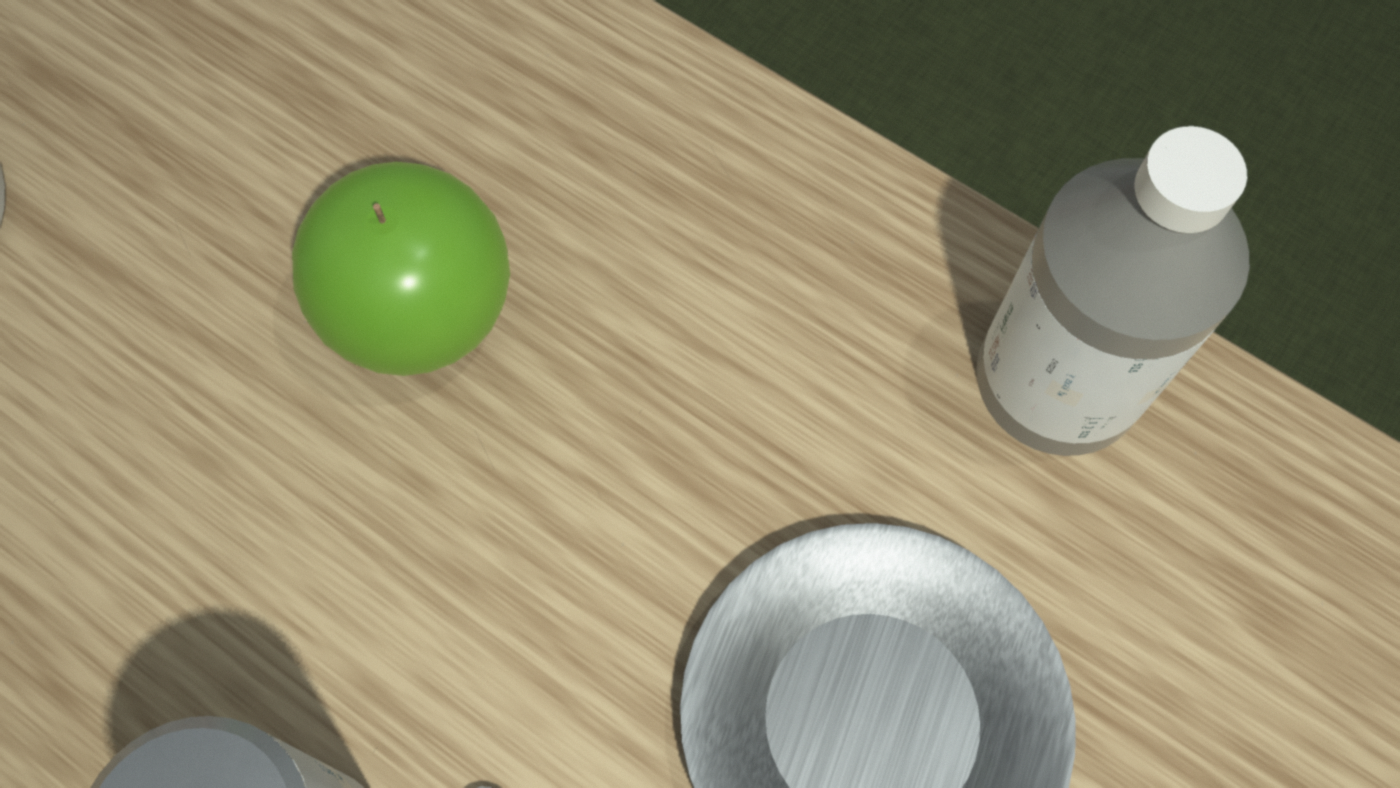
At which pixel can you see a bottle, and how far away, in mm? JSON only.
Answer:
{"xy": [1117, 293], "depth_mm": 440}

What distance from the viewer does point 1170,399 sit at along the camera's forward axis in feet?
1.84

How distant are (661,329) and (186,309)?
0.20 metres

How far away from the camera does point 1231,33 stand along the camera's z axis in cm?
176.5

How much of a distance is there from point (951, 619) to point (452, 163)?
28.9cm

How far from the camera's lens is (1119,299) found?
17.35 inches

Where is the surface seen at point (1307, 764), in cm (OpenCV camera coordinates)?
(22.6, 13.8, 50.5)

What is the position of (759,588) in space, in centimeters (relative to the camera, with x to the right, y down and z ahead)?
(2.2, 7.3, 51.1)

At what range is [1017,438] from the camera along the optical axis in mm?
551

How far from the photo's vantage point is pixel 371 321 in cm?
50.0

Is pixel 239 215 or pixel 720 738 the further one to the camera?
pixel 239 215

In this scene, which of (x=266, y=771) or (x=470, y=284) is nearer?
(x=266, y=771)

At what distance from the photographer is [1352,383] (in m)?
1.58

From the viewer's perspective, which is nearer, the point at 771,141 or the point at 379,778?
the point at 379,778

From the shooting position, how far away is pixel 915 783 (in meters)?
0.50

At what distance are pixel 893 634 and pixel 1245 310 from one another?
4.107 ft

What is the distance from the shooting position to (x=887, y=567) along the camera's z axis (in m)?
0.52

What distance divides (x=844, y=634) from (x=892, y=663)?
0.02m
